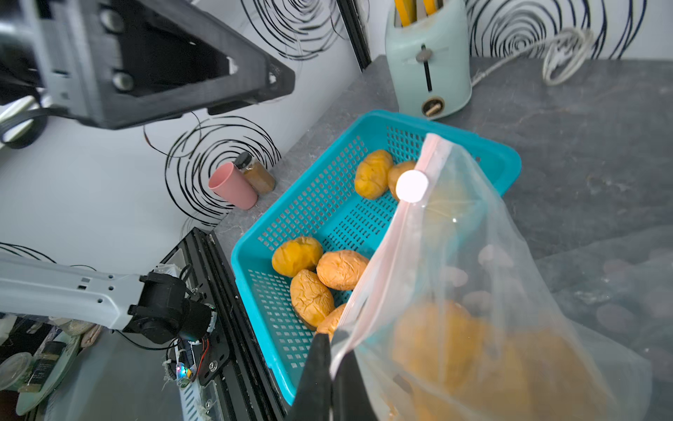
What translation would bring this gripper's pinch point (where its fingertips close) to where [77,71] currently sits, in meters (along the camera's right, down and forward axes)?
(-0.107, -0.105, 0.004)

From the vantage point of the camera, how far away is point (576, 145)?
0.334 metres

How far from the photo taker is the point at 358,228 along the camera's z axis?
1.412 feet

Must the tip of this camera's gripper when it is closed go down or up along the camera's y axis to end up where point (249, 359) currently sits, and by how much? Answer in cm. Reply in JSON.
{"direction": "down", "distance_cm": 18.9}

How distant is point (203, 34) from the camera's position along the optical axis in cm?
10.4

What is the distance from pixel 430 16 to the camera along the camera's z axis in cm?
37.4

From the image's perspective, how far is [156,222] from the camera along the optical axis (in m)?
0.637

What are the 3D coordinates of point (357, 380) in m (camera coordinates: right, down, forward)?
(0.008, 0.046, 0.068)

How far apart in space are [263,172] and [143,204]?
319 mm

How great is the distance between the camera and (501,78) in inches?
18.03

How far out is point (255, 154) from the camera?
2.332 feet

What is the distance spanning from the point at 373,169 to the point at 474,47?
0.381 meters

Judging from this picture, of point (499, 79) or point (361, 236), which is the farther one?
point (499, 79)

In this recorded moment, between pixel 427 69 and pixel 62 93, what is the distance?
17.23 inches

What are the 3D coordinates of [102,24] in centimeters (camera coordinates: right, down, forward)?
(-9.4, -7.1, 9.7)

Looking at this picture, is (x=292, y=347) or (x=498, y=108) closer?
(x=292, y=347)

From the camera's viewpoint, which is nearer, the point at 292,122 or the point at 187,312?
the point at 187,312

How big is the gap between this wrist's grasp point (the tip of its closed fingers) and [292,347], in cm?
22.5

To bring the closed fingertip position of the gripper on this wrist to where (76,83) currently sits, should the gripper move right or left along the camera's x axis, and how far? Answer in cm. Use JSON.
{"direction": "left", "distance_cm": 11.0}

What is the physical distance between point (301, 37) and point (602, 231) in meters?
0.722

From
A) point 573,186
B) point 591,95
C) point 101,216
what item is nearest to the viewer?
point 573,186

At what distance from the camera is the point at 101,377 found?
21.08 inches

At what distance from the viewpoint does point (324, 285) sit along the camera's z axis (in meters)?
0.359

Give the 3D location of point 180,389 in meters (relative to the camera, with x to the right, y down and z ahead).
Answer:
(-0.269, 0.301, 0.421)

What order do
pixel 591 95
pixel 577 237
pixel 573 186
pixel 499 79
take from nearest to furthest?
1. pixel 577 237
2. pixel 573 186
3. pixel 591 95
4. pixel 499 79

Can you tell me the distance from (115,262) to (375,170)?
707 millimetres

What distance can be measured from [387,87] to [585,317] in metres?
0.564
